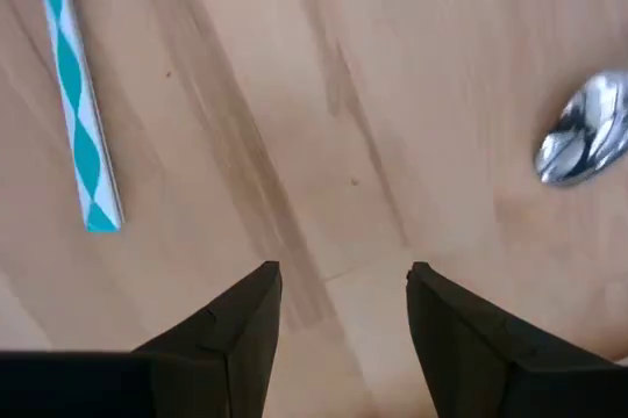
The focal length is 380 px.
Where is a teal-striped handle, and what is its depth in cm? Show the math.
Location: (80, 127)
Endpoints: (65, 118), (98, 112)
Span in pixels = sqrt((98 - 65)^2 + (118 - 112)^2) = 34 px
True span ≈ 1.4 cm
Depth = focal length * true span / span in pixels = 380 * 1.4 / 34 = 15.6 cm
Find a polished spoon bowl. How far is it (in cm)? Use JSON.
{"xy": [589, 125], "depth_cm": 17.0}
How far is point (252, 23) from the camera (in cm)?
15.9
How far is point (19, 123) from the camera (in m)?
0.162
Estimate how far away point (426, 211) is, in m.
0.185
